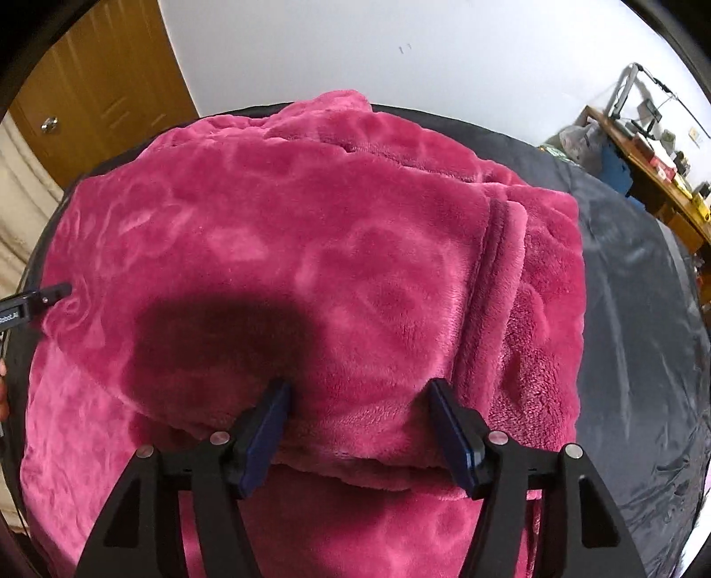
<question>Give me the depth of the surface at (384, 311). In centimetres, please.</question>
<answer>around 11 cm</answer>
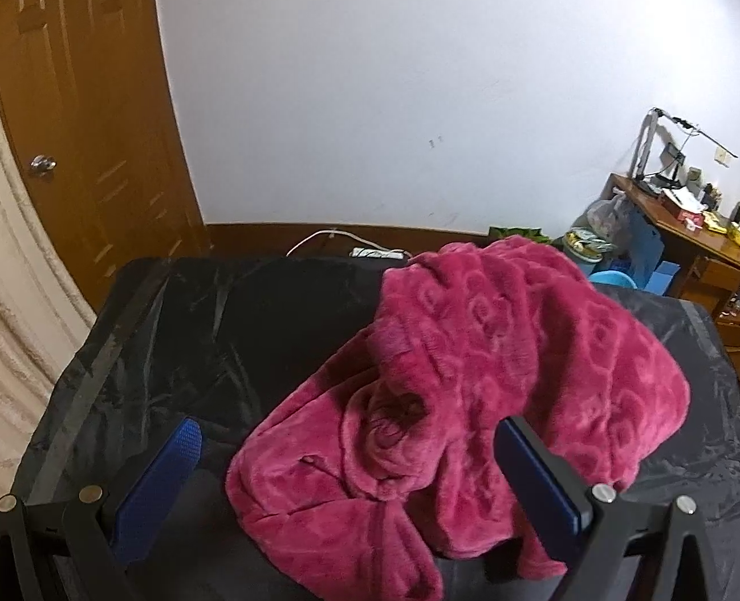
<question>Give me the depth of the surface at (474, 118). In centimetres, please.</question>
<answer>around 130 cm</answer>
